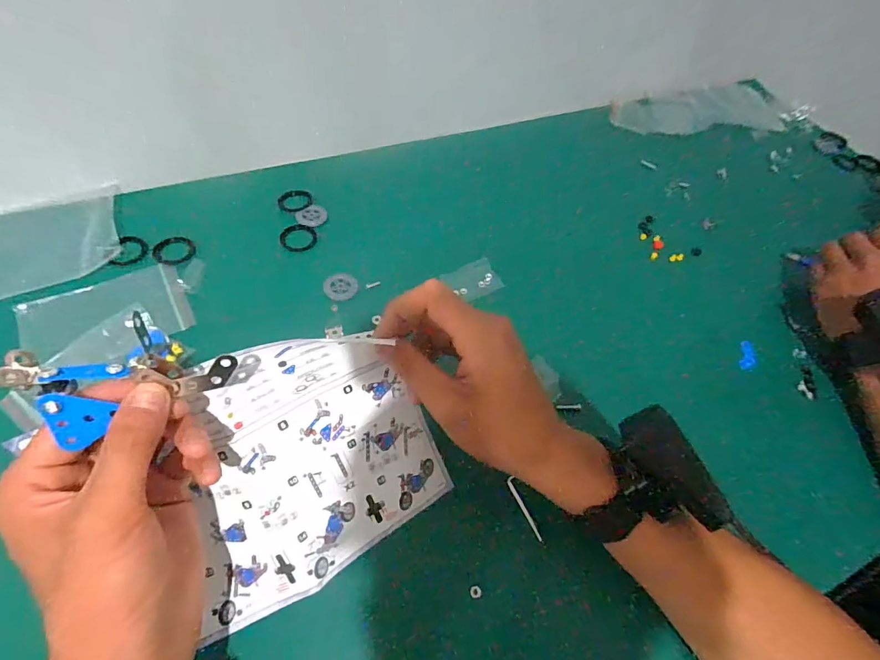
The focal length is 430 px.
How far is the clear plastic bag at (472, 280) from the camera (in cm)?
44.9
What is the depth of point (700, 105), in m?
0.620
